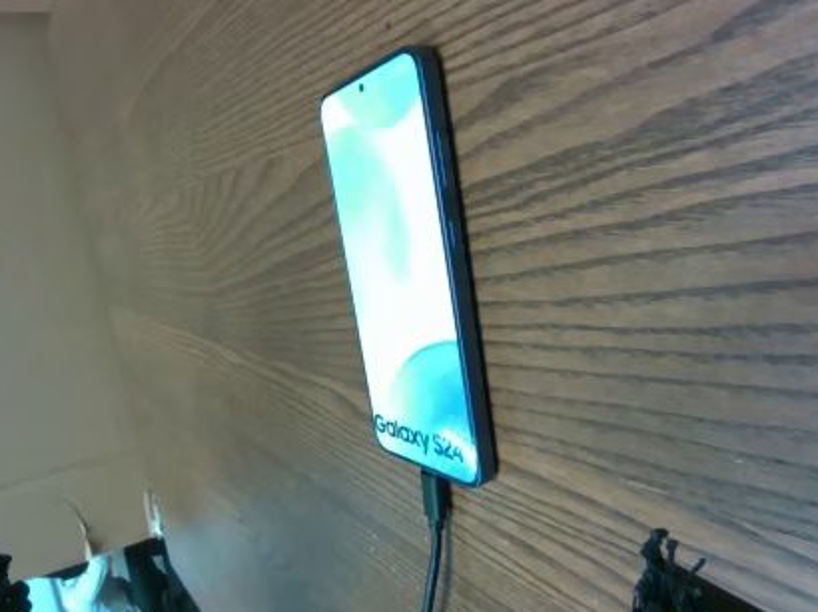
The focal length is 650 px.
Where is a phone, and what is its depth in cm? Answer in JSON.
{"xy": [386, 126], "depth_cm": 23.4}
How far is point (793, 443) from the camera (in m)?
0.145
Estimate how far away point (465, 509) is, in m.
0.265
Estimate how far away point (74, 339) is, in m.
0.930
